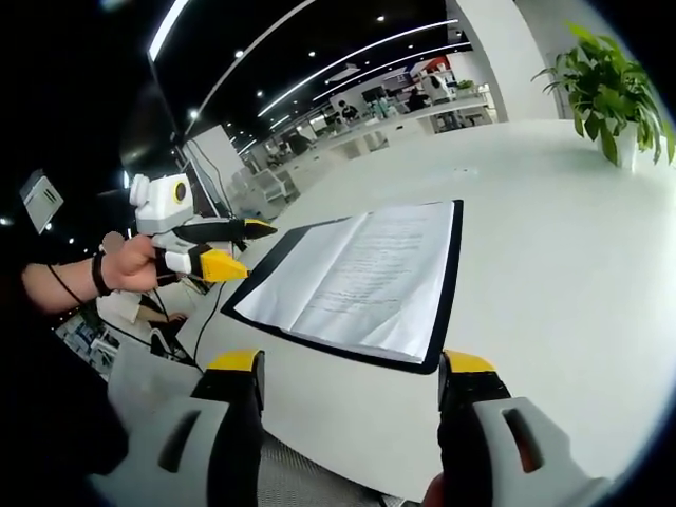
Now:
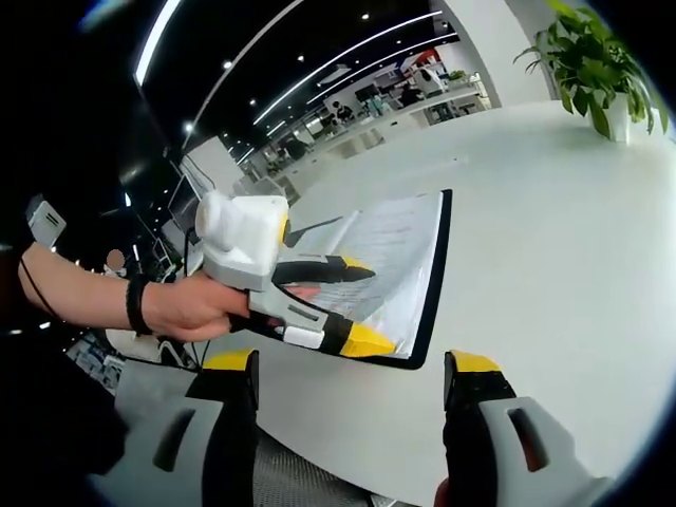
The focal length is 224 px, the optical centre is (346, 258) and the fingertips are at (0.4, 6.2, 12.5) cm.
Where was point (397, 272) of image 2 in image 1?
[410, 276]
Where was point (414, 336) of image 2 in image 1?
[427, 341]
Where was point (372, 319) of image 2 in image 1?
[386, 323]
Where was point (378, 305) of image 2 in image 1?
[393, 309]
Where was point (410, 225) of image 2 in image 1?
[423, 231]
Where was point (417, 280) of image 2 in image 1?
[432, 286]
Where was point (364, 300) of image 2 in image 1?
[377, 302]
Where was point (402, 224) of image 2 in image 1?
[415, 230]
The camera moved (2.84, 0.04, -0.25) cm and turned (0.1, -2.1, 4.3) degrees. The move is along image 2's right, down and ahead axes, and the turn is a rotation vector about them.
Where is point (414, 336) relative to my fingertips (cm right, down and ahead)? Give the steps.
In image 1: (427, 341)
Lens distortion: too large to triangulate
Estimated depth ≈ 19.5 cm
Right of the camera ≈ 6.4 cm
Down from the camera ≈ 7.3 cm
Offset = (right, down, depth) − fingertips = (6.4, 7.3, 19.5) − (0.4, 6.2, 12.5) = (6.0, 1.1, 7.0) cm
If I closed now, would that point be between the fingertips? no
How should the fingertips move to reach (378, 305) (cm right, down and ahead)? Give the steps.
In image 1: (393, 309)
Lens distortion: small
Without the rotation = (393, 309) rotated by (-0.1, 2.1, -4.3) degrees = (405, 306)
Shift in x = 405 − 378 = 27 px
Pixels from centre = 405 − 346 = 59 px
Depth = (focal length × move right − pixels from centre × move ahead) / shift = (224 × 2.84 − 59 × (-0.25)) / 27 = (636.16 − (-14.75)) / 27 = 650.91 / 27 = 24.1 cm
Right of the camera ≈ 3.6 cm
Down from the camera ≈ 5.2 cm
Offset = (right, down, depth) − fingertips = (3.6, 5.2, 24.1) − (0.4, 6.2, 12.5) = (3.2, -1.0, 11.6) cm
If I closed now, would that point be between the fingertips? no
